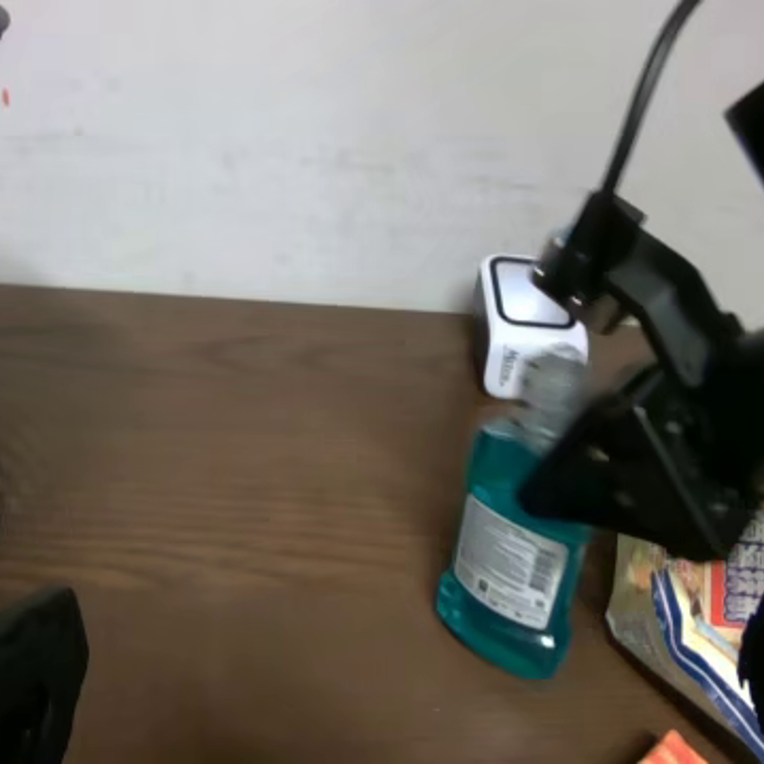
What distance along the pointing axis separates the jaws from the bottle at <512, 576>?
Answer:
19.1 cm forward.
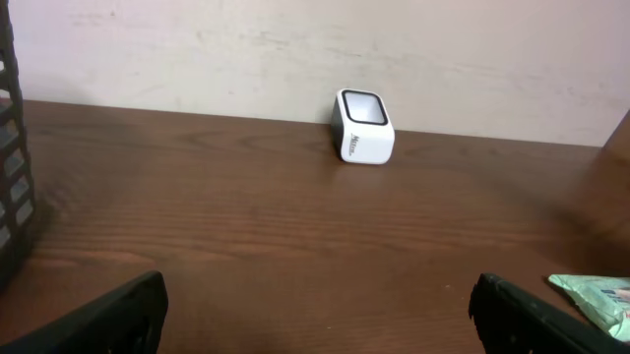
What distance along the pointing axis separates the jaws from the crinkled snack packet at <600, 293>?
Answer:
17.3 cm forward.
